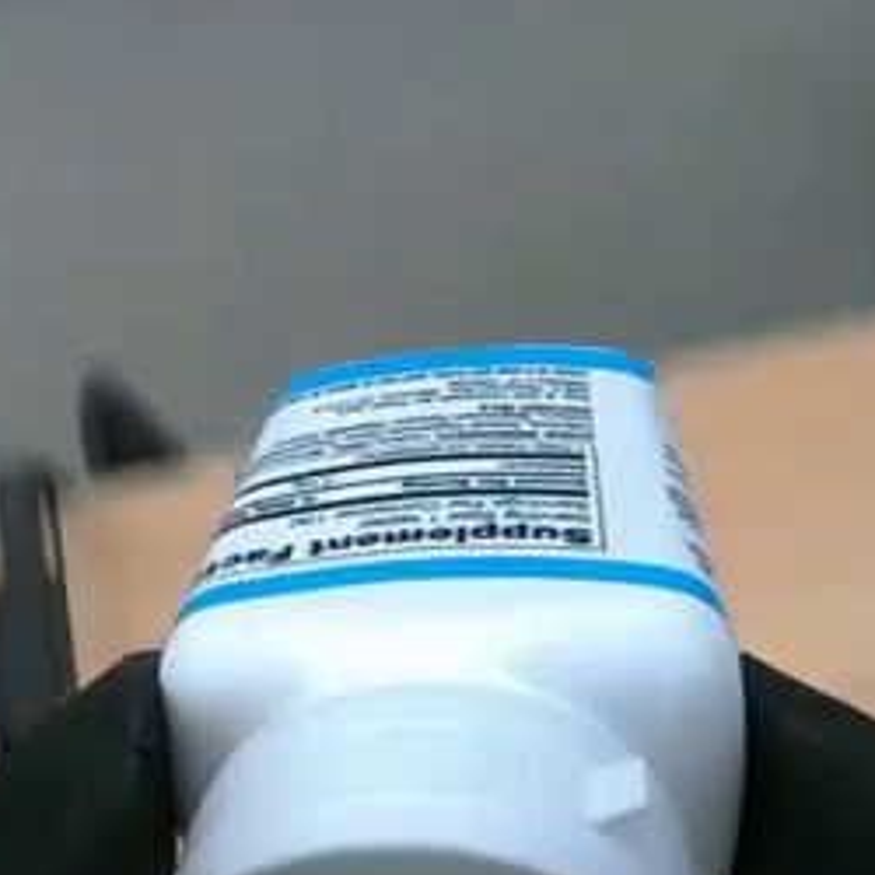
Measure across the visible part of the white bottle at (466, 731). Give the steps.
Real size ≈ 4.4 cm
Endpoints: (169, 731), (743, 731)
Size in the image = 743 − 169 = 574 px
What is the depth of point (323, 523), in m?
0.096
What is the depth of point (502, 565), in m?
0.087
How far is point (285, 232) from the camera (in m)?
1.333
